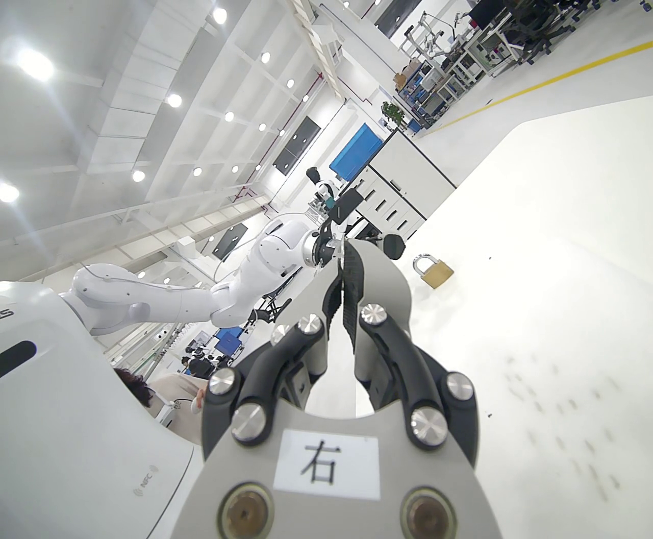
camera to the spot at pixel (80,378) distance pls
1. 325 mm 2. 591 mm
1
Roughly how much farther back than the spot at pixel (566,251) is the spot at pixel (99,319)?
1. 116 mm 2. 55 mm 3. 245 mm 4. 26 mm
3
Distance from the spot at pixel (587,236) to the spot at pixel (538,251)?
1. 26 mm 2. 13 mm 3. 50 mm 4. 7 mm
3
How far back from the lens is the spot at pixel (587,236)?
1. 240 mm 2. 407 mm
1
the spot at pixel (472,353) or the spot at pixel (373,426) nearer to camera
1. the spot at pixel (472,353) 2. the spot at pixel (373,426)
2
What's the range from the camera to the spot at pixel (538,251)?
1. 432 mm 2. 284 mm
2
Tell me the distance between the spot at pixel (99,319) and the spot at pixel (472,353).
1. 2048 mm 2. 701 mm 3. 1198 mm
2
